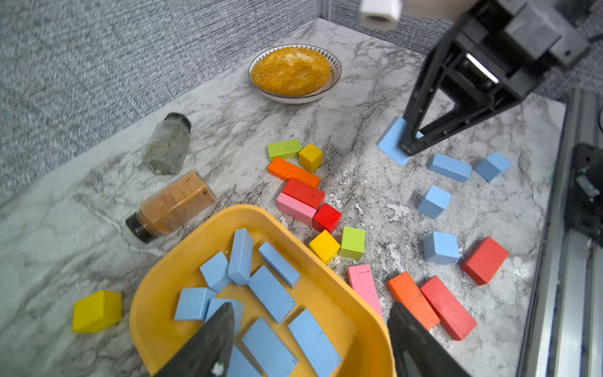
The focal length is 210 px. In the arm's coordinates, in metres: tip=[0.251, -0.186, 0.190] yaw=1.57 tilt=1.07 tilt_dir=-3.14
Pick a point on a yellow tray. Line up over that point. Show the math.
Yellow tray: at (350, 322)
Where the gripper would land: (308, 331)
Offset right in the image ≈ 0.048 m
Offset up in the image ≈ 0.009 m
Image right, in the arm's axes = (cos(yaw), sin(yaw)) = (cos(1.57), sin(1.57)) = (0.001, 1.000)
Image up, in the arm's axes = (-sin(yaw), cos(yaw)) = (-1.000, 0.001)
Move = offset right × image right + offset up × image up = 0.048 × (0.001, 1.000) + 0.009 × (-1.000, 0.001) = (-0.009, 0.048) m
New position = tip + move = (0.251, -0.186) + (-0.009, 0.048) = (0.242, -0.138) m
Distance to move = √((-0.009)² + 0.048²) = 0.049 m
Lined up before moving (within 0.02 m)? 0.049 ≥ 0.02, so no
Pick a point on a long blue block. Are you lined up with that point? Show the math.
Long blue block: at (267, 347)
Where the gripper would land: (308, 331)
Offset right in the image ≈ -0.044 m
Offset up in the image ≈ -0.013 m
Image right, in the arm's axes = (cos(yaw), sin(yaw)) = (cos(1.57), sin(1.57)) = (0.001, 1.000)
Image up, in the arm's axes = (-sin(yaw), cos(yaw)) = (-1.000, 0.001)
Move = offset right × image right + offset up × image up = -0.044 × (0.001, 1.000) + (-0.013) × (-1.000, 0.001) = (0.013, -0.044) m
New position = tip + move = (0.251, -0.186) + (0.013, -0.044) = (0.264, -0.230) m
Distance to move = √(0.013² + (-0.044)²) = 0.046 m
Lined up (within 0.02 m)? 0.046 ≥ 0.02, so no
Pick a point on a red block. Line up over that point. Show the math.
Red block: at (459, 324)
Where the gripper would land: (308, 331)
Offset right in the image ≈ 0.169 m
Offset up in the image ≈ 0.007 m
Image right, in the arm's axes = (cos(yaw), sin(yaw)) = (cos(1.57), sin(1.57)) = (0.001, 1.000)
Image up, in the arm's axes = (-sin(yaw), cos(yaw)) = (-1.000, 0.001)
Move = offset right × image right + offset up × image up = 0.169 × (0.001, 1.000) + 0.007 × (-1.000, 0.001) = (-0.007, 0.169) m
New position = tip + move = (0.251, -0.186) + (-0.007, 0.169) = (0.244, -0.017) m
Distance to move = √((-0.007)² + 0.169²) = 0.169 m
Lined up before moving (within 0.02 m)? 0.169 ≥ 0.02, so no
